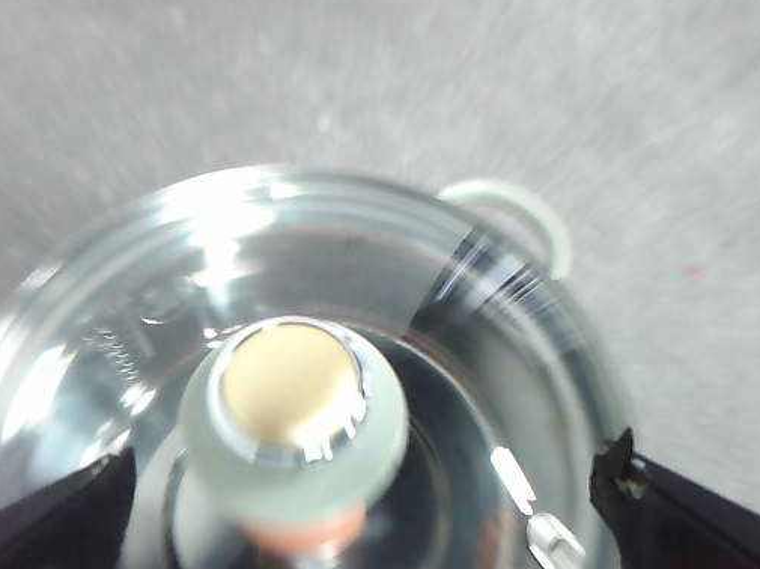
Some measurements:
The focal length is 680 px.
Along the approach vector, what's the offset from the TCP to the knob at <294, 408>? Report lengths in inches. Leave out the unit. 2.2
how far in front of the tool tip is the reddish-brown egg at <303, 533>, along the approach
Report lengths in inches. Leave out the unit. 2.3
What vertical jog, in the gripper's own frame, puts the fingertips in line with the reddish-brown egg at <303, 533>? Report lengths in inches. Leave out the unit. Positive means up. -2.3
Please report the left/right offset of the knob at <294, 408> from the gripper. Report lengths in inches. Leave out the unit. Positive means right. -0.8
Looking at the image, how far left or right of the fingertips is the reddish-brown egg at <303, 533>? Report lengths in inches. Leave out the unit. Use signs: + is right. -0.8
